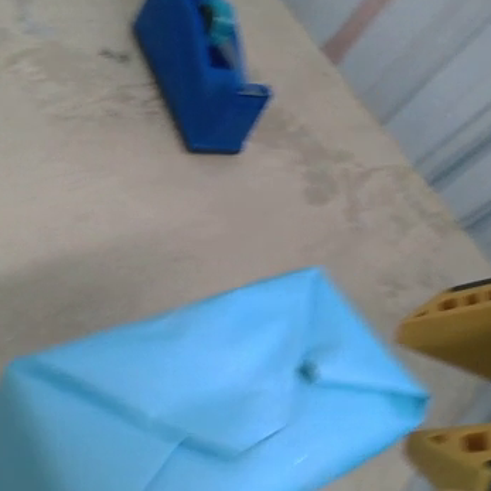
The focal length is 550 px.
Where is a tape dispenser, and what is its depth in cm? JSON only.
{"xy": [200, 70], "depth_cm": 44.8}
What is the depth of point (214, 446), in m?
0.172
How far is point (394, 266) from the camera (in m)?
0.540
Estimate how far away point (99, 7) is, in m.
0.510
